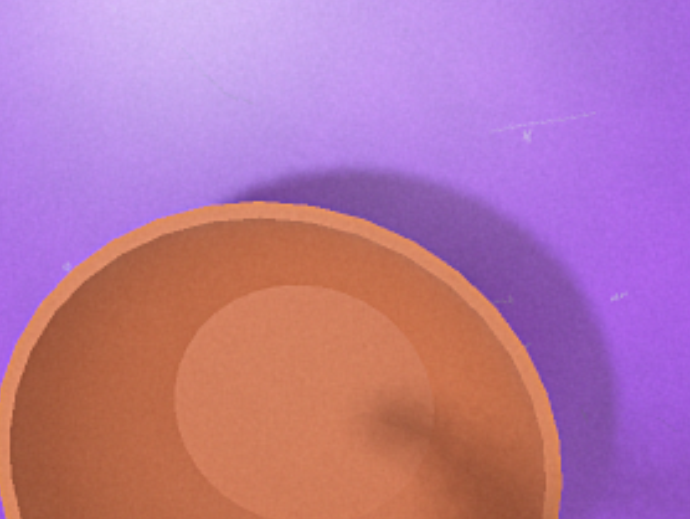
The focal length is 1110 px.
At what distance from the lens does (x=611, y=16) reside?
215mm

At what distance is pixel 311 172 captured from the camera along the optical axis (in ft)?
0.762

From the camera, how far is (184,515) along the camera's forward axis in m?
0.249

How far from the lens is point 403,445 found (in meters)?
0.243

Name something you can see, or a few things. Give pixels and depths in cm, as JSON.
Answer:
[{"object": "bowl", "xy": [279, 460], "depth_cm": 24.8}]

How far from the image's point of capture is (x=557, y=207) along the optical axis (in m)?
0.227

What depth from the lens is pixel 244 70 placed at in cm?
22.8

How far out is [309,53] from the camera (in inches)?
8.87

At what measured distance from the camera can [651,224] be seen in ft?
0.741
